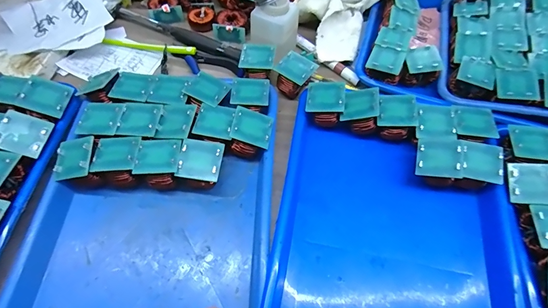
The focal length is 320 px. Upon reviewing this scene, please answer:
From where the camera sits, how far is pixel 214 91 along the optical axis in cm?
39.9

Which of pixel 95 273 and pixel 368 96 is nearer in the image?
pixel 95 273

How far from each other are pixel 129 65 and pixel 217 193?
10.09 inches

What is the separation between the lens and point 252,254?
0.346m

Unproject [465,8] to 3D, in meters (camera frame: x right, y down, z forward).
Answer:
(0.300, -0.228, 0.499)

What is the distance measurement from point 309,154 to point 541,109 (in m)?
0.300

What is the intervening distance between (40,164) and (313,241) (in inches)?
12.63

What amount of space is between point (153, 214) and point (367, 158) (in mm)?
273

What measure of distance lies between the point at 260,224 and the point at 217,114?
0.141 meters

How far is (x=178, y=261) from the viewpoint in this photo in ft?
1.123

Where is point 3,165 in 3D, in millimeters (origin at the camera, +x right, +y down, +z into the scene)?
(-287, 12, 339)

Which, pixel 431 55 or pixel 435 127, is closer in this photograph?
pixel 435 127

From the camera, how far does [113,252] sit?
0.346 meters

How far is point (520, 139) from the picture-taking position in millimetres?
377

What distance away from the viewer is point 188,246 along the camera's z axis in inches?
13.78

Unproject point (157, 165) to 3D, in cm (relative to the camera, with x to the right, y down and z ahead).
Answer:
(-12.7, 1.3, 34.9)

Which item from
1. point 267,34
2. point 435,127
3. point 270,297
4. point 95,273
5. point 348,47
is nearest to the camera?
point 270,297

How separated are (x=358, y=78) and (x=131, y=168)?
0.327 metres

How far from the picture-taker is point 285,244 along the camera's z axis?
0.337 m

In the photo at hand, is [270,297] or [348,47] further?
[348,47]

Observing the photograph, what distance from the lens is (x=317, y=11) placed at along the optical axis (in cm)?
48.3

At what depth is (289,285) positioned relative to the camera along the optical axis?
1.058 ft

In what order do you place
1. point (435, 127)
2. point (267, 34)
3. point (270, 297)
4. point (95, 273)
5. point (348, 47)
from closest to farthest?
point (270, 297) < point (95, 273) < point (435, 127) < point (267, 34) < point (348, 47)
